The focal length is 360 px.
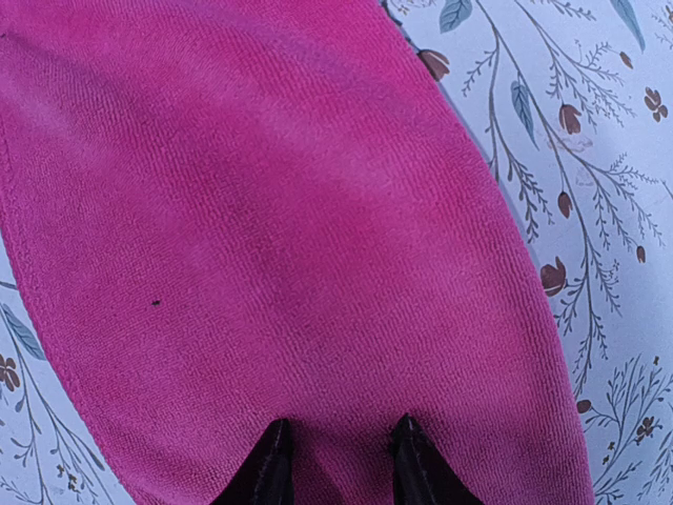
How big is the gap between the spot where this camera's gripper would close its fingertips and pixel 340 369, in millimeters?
20

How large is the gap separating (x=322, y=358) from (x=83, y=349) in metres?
0.08

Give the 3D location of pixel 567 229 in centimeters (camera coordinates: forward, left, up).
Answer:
(10.1, -7.5, 0.7)

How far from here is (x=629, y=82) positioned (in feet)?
0.34

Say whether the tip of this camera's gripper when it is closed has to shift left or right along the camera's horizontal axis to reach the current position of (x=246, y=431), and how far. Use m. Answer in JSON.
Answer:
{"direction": "left", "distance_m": 0.028}

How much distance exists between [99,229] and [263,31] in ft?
0.25

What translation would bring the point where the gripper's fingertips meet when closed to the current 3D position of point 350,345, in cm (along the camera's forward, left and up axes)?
(0.2, -0.2, 2.6)

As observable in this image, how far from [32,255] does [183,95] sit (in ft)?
0.24

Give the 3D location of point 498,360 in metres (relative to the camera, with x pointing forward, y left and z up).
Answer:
(0.096, -0.048, -0.033)

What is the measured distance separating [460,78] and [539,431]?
0.12 m

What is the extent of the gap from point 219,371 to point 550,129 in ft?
0.42

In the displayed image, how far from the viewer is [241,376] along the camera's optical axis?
9.3 cm

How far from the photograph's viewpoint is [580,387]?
10.2cm

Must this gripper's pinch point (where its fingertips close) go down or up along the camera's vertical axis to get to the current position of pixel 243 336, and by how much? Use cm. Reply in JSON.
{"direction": "up", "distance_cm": 2.9}

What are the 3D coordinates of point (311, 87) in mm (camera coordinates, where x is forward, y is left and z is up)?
(93, 7, 45)

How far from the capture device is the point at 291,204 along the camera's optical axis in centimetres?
9.4

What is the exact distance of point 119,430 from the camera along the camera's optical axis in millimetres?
90

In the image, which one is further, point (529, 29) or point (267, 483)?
point (529, 29)

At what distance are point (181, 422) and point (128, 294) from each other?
0.04 m

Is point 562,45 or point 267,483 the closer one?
point 267,483

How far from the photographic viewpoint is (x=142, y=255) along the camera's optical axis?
0.09m

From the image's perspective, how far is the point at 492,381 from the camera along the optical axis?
96 millimetres

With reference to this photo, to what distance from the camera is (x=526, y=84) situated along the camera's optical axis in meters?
0.10

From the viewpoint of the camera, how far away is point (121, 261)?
9.1 cm
